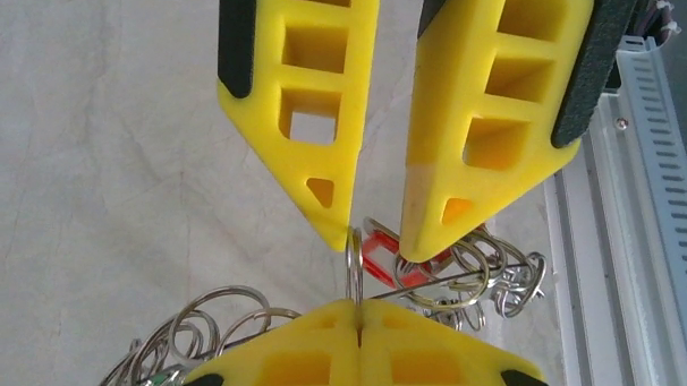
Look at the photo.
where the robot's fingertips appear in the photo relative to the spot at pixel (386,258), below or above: below
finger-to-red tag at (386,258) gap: 224 mm
